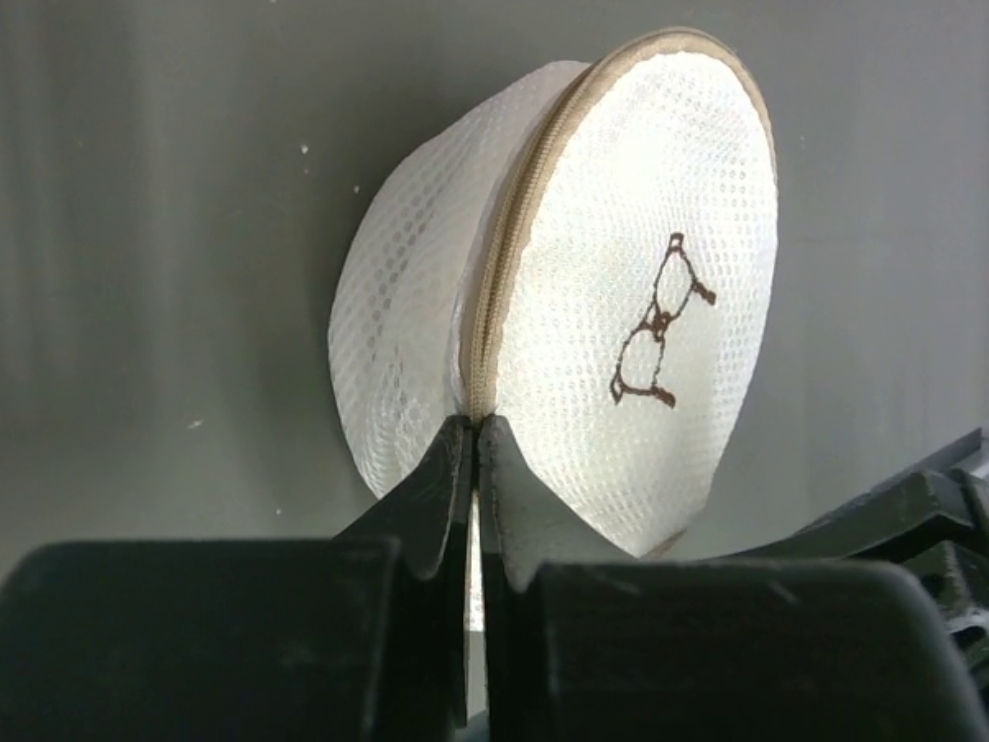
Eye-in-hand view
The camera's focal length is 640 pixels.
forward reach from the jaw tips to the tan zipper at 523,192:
0.03 meters
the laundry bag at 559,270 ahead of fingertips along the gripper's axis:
0.04 meters
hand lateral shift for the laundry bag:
right 0.02 meters
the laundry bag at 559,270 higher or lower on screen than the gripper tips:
higher
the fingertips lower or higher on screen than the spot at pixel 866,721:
higher
